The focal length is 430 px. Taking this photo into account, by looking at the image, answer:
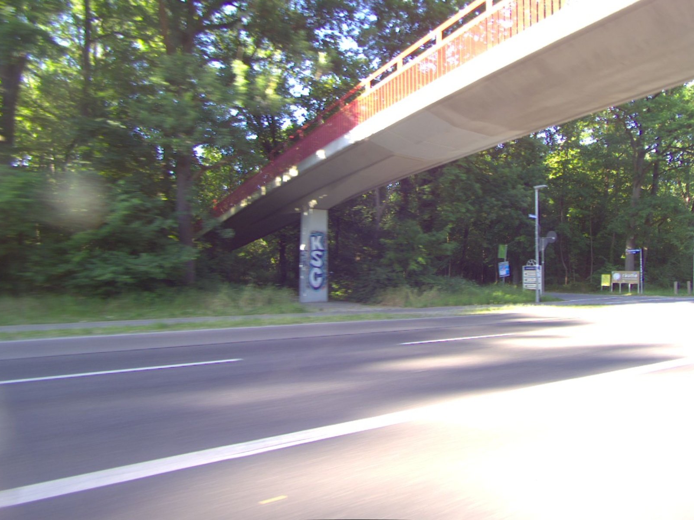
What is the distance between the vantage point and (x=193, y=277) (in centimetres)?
1672

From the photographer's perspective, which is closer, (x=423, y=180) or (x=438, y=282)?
(x=438, y=282)

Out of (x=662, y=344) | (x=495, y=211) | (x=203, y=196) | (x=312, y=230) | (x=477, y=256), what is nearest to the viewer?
(x=662, y=344)

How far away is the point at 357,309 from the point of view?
13989mm

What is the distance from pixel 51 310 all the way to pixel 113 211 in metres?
4.17

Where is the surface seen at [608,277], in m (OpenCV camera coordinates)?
(17.90, 1.19, 28.62)

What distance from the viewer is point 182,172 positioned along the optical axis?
16318mm

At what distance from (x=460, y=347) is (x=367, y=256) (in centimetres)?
1287

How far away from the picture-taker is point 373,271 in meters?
19.0

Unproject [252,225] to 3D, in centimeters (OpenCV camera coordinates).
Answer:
(-585, -205, 2683)

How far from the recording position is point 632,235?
98.0ft

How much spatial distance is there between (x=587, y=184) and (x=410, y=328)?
32.7 metres

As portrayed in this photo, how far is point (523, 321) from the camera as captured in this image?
1060 centimetres

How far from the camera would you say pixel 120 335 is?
789 cm

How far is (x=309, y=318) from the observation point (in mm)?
10575

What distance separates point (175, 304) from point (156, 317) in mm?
2353

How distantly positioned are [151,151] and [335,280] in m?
12.0

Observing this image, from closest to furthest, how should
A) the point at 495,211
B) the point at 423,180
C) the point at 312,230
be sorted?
the point at 312,230 → the point at 495,211 → the point at 423,180

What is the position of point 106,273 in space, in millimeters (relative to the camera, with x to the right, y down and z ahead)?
(-7053, 375, 12803)

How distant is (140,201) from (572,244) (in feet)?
106

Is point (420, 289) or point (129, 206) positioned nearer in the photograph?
point (129, 206)

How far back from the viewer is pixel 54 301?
12.7 m

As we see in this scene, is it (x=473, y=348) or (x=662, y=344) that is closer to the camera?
(x=473, y=348)
